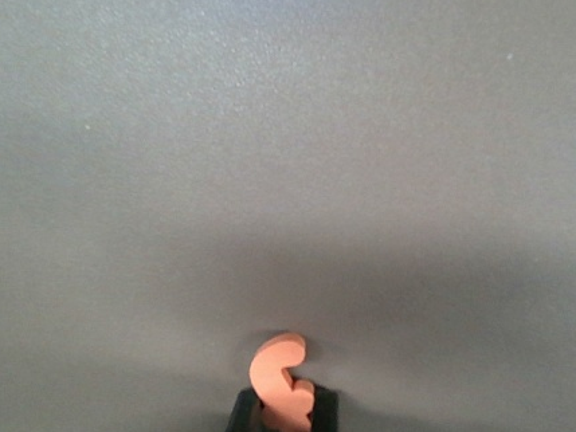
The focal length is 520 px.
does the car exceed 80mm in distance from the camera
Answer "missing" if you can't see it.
missing
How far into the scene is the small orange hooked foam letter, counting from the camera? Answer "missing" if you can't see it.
about 149mm
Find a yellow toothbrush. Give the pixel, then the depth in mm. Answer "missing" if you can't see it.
missing
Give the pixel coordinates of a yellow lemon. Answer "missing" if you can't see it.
missing
